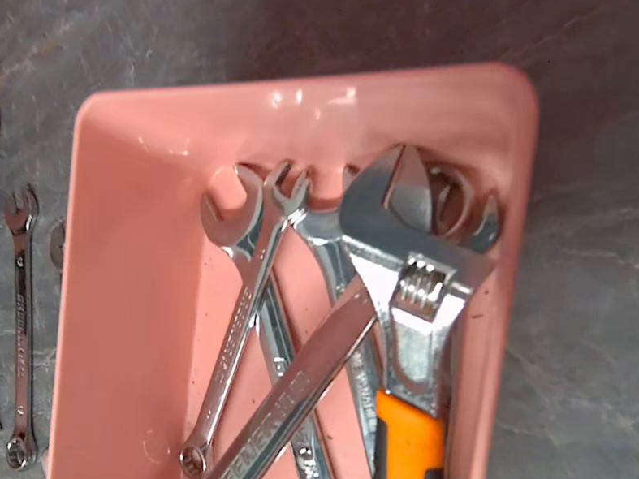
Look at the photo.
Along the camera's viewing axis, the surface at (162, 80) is 11.8 inches out.
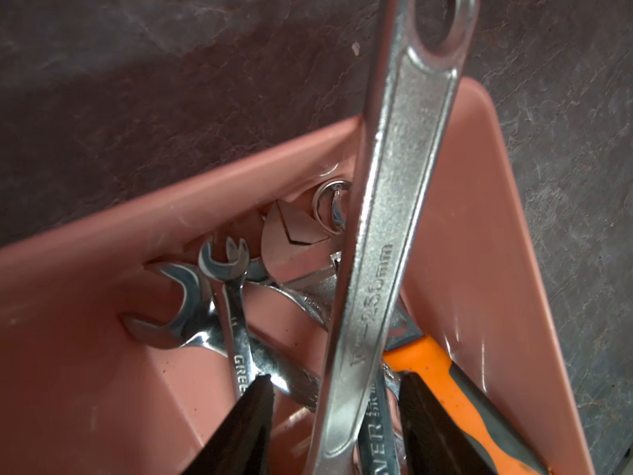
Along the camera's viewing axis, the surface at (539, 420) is 4.4 inches out.
